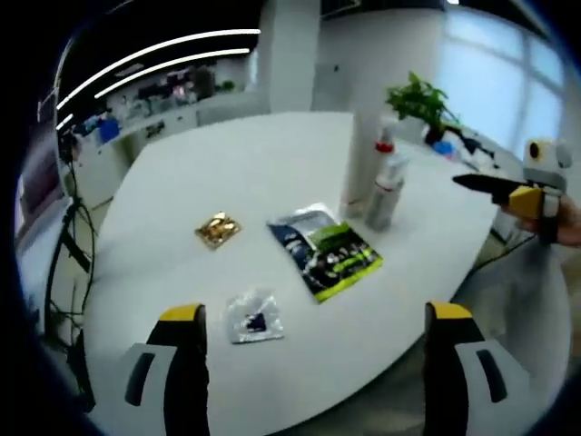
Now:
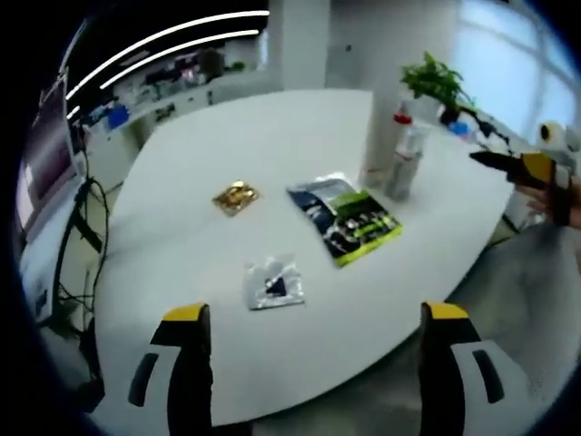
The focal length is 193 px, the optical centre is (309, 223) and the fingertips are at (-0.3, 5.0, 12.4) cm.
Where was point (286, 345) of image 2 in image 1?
[268, 377]
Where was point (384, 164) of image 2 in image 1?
[365, 194]
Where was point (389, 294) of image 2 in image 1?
[370, 327]
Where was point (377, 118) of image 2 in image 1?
[358, 146]
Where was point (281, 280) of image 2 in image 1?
[261, 316]
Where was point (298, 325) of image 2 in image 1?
[279, 358]
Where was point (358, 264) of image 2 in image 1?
[337, 299]
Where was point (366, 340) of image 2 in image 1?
[347, 371]
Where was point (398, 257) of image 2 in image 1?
[378, 290]
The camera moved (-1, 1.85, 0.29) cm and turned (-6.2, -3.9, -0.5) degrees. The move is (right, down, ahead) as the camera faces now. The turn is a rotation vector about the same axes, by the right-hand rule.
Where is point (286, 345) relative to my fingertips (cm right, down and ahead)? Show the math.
Match in image 1: (268, 377)
Lens distortion: too large to triangulate
Depth ~ 16.0 cm
Right of the camera ~ -2.2 cm
Down from the camera ~ 11.9 cm
From the fingertips = (right, down, depth) - fingertips = (-2.2, 11.9, 16.0) - (-0.3, 5.0, 12.4) = (-1.9, 6.9, 3.6) cm
Would closing now pinch that exact spot? no
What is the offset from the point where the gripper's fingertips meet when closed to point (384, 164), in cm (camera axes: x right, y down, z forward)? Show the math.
Match in image 1: (365, 194)
Lens distortion: small
With the camera's turn undone = (365, 194) rotated by (6.2, 3.9, 0.5) degrees = (381, 172)
Disparity in y = 172 - 164 = 8 px, too small to triangulate
Depth ~ 29.5 cm
Right of the camera ~ 12.6 cm
Down from the camera ~ -9.8 cm
From the fingertips = (right, down, depth) - fingertips = (12.6, -9.8, 29.5) - (-0.3, 5.0, 12.4) = (12.9, -14.8, 17.1) cm
Would closing now pinch that exact spot? no
